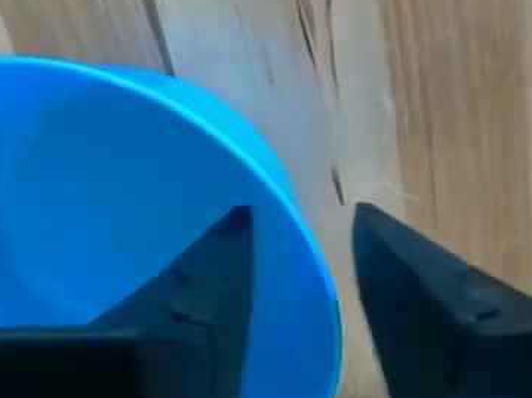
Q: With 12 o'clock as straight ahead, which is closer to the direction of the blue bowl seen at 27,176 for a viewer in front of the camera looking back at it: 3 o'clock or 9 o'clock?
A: 3 o'clock
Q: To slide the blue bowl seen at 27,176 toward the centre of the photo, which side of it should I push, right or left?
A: Left
